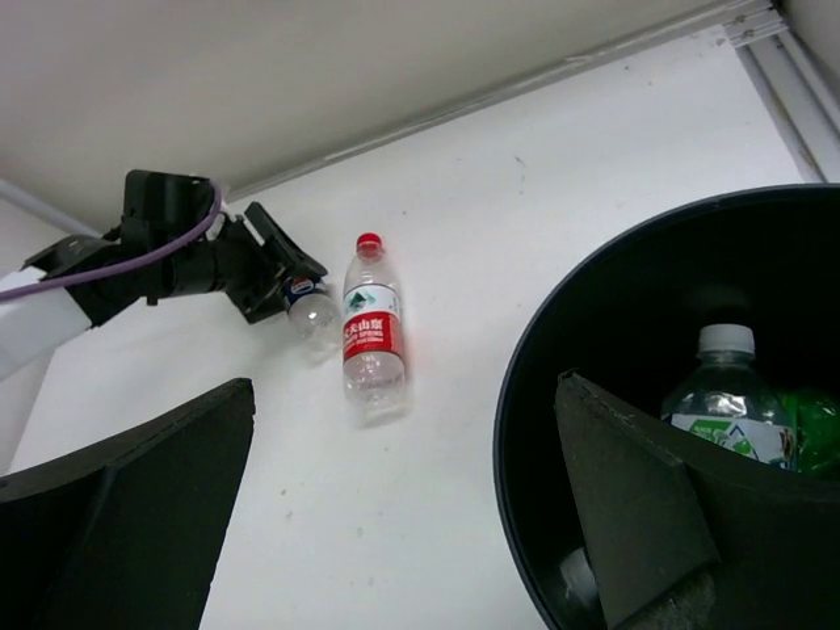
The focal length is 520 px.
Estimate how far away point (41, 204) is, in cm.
95.4
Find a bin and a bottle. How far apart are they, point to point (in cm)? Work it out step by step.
Bin: pixel (748, 256), depth: about 25.2 cm
Bottle: pixel (374, 370), depth: about 51.8 cm
Difference in the image plane: about 22.3 cm
Depth difference = 51.8 - 25.2 = 26.6 cm
Distance = sqrt(difference in the image plane^2 + depth difference^2) = sqrt(22.3^2 + 26.6^2) = 34.7 cm
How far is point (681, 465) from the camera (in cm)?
8.1
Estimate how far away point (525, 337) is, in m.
0.235
